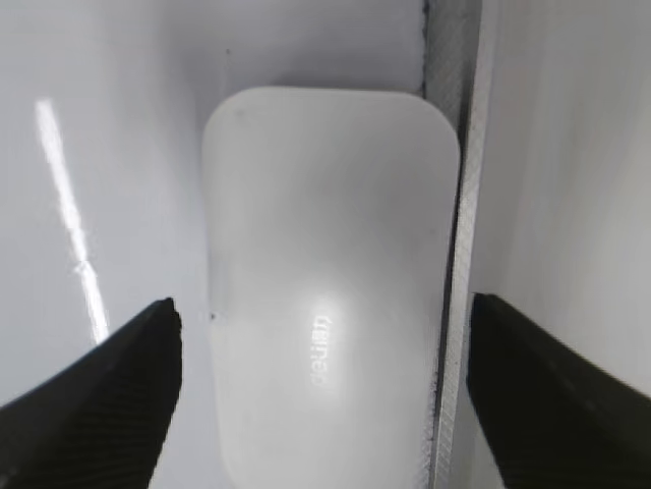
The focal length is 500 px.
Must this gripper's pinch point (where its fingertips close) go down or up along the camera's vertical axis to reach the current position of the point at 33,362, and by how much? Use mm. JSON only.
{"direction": "down", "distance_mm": 31}

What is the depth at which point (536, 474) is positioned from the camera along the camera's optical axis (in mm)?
90

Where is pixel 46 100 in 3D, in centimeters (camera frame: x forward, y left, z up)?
(16.7, 9.3, 4.2)

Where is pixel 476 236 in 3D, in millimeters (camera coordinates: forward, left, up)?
(177, -52, -4)

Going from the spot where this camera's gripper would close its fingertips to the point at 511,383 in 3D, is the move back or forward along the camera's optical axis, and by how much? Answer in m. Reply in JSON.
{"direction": "back", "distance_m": 0.023}

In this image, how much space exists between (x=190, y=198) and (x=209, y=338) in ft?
0.192

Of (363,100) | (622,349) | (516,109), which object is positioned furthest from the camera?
(622,349)

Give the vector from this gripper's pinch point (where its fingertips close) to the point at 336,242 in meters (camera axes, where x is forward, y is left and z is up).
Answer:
(0.025, -0.004, 0.020)

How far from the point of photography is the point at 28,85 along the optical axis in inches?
6.50

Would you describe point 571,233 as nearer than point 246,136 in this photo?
No

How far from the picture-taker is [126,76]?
16.1 cm

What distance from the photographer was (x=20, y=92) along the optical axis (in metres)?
0.166

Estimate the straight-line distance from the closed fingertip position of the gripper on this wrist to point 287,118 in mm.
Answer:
58

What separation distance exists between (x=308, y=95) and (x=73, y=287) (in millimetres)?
125

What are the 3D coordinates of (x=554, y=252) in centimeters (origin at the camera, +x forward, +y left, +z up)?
(17.6, -8.0, -0.9)

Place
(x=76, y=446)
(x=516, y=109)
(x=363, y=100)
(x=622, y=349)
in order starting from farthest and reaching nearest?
(x=622, y=349)
(x=516, y=109)
(x=363, y=100)
(x=76, y=446)

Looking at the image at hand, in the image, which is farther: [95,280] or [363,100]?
[95,280]

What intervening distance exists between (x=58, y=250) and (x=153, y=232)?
0.126 ft

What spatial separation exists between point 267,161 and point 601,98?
0.105 metres

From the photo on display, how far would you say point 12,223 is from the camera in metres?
0.186

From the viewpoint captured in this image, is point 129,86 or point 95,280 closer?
point 129,86

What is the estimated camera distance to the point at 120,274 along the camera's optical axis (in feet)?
0.624

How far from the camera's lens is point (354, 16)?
147 millimetres

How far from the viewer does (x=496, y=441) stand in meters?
0.106

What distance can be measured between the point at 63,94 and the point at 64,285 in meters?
0.074

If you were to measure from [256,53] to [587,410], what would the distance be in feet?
0.421

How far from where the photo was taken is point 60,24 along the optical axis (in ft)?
0.514
